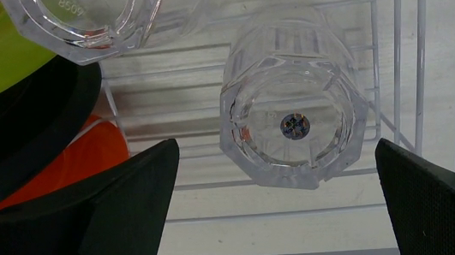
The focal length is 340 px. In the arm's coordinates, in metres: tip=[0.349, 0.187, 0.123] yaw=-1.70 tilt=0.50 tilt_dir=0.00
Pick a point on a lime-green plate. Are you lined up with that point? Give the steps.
Lime-green plate: pixel (20, 56)
Spot straight below the gripper: (274, 136)
Gap right in the picture ≈ -0.122 m
Gap up in the picture ≈ 0.032 m
Picture right, in the arm's axes = (cos(yaw), sin(yaw)) = (cos(-1.70), sin(-1.70)) = (-0.129, -0.992)
Picture up, in the arm's axes = (-sin(yaw), cos(yaw)) = (0.992, -0.129)
Move = gap right × picture right + gap up × picture up = -0.122 × (-0.129, -0.992) + 0.032 × (0.992, -0.129) = (0.047, 0.117) m
Goal = tip + move = (0.349, 0.187) + (0.047, 0.117) = (0.396, 0.304) m
Distance to move = √(0.047² + 0.117²) = 0.126 m
Lined up (within 0.02 m)? 0.126 ≥ 0.02, so no
